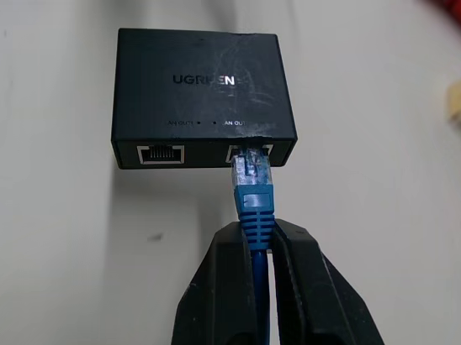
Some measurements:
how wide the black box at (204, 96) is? Just about 5.9 cm.
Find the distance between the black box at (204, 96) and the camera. 10.8 cm from the camera.
